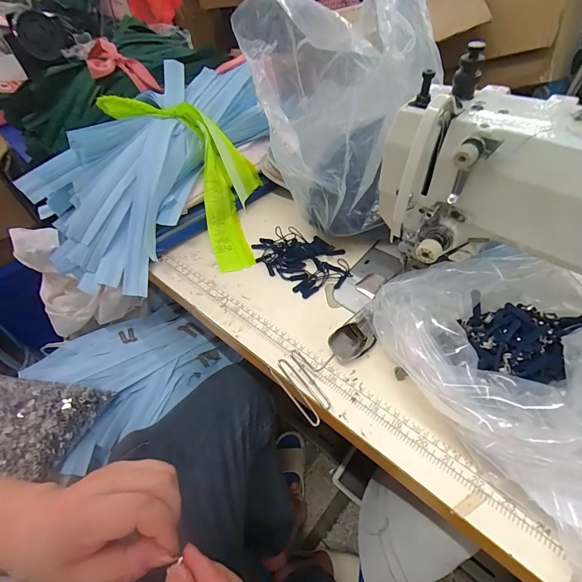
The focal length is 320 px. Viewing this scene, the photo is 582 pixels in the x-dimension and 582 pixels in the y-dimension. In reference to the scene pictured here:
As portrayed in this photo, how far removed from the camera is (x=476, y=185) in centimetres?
26.1

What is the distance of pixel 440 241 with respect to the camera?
29.8 centimetres

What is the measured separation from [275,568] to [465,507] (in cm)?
60.0

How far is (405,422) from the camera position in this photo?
31.7 cm

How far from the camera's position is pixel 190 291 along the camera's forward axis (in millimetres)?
442

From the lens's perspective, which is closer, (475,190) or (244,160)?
(475,190)

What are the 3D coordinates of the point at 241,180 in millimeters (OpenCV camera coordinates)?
(-79, -178, 511)

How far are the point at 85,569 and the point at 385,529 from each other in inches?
13.65

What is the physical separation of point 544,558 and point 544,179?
11.31 inches

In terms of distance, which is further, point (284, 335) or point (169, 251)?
point (169, 251)

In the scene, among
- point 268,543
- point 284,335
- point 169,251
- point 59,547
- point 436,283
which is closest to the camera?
point 59,547

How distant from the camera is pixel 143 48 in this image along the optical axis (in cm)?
57.3

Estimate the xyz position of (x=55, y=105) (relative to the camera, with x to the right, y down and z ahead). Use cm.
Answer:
(-38.9, -30.7, 52.5)

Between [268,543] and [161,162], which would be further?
[268,543]

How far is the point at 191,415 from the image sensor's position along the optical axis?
0.506 meters

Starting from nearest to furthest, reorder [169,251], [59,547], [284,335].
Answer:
[59,547]
[284,335]
[169,251]

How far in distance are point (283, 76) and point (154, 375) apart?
21.11 inches

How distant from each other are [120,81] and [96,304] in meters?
0.386

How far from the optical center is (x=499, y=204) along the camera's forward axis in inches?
10.22

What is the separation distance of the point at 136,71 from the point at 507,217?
592 millimetres

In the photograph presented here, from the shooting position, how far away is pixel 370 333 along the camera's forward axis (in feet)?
1.193

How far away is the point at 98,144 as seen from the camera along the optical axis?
42.3 cm

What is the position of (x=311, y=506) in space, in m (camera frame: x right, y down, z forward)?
(0.056, 0.584, 0.860)
